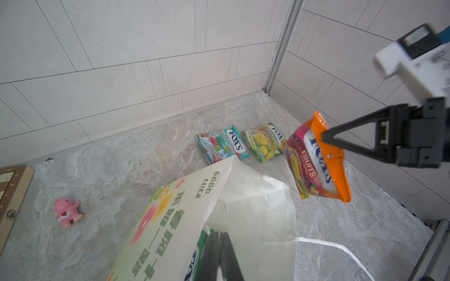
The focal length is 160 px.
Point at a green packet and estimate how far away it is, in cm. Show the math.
Position in the image: (263, 138)
Opposite edges: (259, 126), (271, 157)
Size in the image = sqrt((271 - 259)^2 + (157 - 126)^2) = 33 px
Actual size: about 11.7 cm
Distance = focal length * actual size / size in the image = 160 * 11.7 / 33 = 56.7 cm
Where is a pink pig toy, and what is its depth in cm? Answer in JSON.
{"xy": [66, 211], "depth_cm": 35.0}
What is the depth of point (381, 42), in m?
0.45
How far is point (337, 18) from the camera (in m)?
0.52
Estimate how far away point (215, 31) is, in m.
0.51
